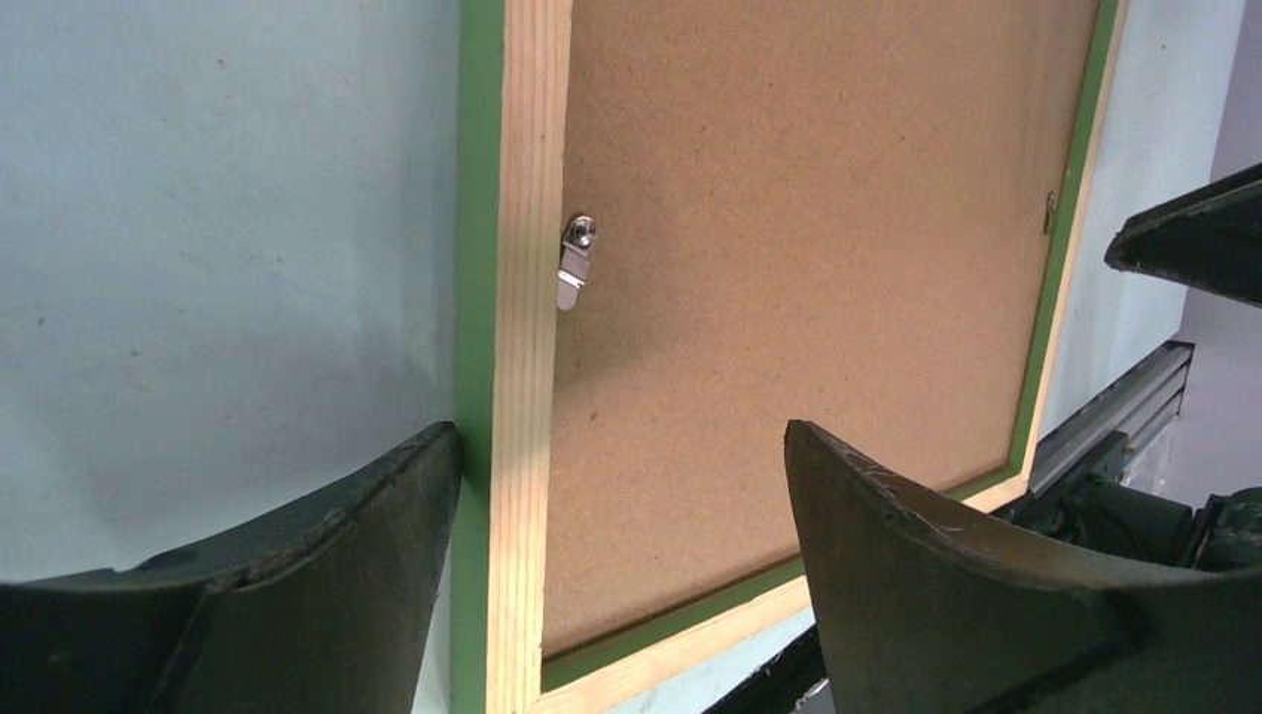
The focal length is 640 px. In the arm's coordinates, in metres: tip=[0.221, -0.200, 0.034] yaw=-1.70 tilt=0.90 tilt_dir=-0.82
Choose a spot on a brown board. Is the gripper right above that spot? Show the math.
Brown board: at (817, 142)
Going straight down, the gripper lands at: (582, 416)
Gap right in the image ~ 0.086 m
Gap up in the image ~ 0.072 m
Image right, in the arm's axes = (cos(yaw), sin(yaw)) = (cos(-1.70), sin(-1.70)) = (-0.129, -0.992)
Image up, in the arm's axes = (-sin(yaw), cos(yaw)) = (0.992, -0.129)
Move = gap right * image right + gap up * image up = 0.086 * (-0.129, -0.992) + 0.072 * (0.992, -0.129) = (0.060, -0.095) m
Target = tip + move = (0.221, -0.200) + (0.060, -0.095) = (0.281, -0.295) m
Length of the move = sqrt(0.060**2 + (-0.095)**2) = 0.112 m
Lined up (within 0.02 m)? 0.112 >= 0.02, so no
